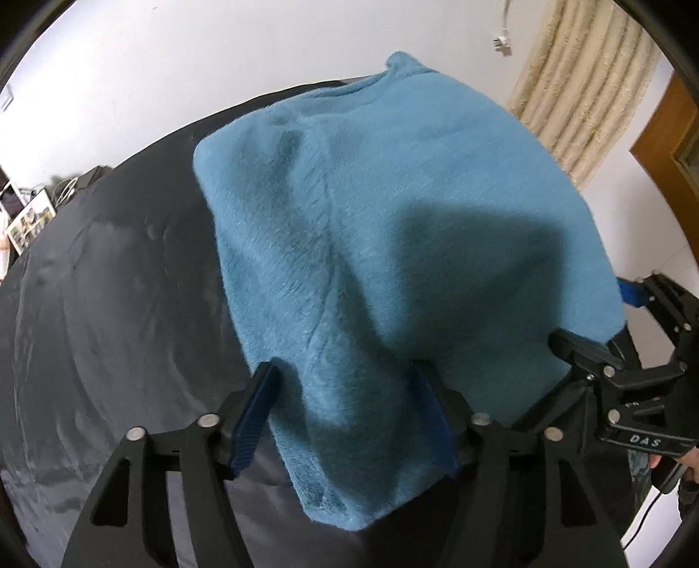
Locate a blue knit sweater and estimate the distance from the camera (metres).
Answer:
(393,227), 0.119 metres

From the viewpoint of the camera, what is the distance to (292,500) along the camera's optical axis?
0.130 metres

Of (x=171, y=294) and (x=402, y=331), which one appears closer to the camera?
(x=402, y=331)

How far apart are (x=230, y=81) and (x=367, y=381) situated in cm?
81.9

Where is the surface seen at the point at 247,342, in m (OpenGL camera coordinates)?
(-0.047, -0.021, -0.124)

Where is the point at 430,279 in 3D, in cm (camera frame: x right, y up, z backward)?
(3.7, 0.9, -11.2)

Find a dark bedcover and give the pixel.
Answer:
(109, 284)

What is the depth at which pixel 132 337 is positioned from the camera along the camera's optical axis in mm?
158

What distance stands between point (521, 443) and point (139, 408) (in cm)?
21.2

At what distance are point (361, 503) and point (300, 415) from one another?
4.9 cm

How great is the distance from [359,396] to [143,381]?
0.505ft

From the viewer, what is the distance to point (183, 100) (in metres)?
0.509

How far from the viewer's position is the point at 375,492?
98 mm

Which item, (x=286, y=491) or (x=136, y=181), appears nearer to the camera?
(x=286, y=491)

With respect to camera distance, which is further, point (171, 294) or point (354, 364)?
point (171, 294)

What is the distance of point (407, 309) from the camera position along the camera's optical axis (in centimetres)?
11.1

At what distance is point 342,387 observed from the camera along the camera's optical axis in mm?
100

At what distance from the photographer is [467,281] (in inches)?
4.47

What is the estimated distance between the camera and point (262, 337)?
0.393 ft
